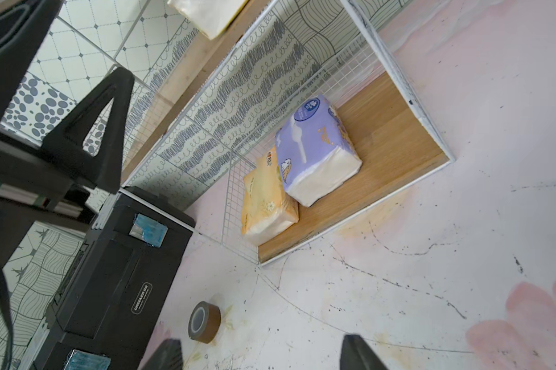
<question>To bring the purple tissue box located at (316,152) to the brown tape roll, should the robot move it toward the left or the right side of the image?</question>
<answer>left</answer>
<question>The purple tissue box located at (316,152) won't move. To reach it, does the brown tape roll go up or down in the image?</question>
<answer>up</answer>
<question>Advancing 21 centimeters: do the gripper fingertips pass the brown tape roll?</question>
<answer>no</answer>
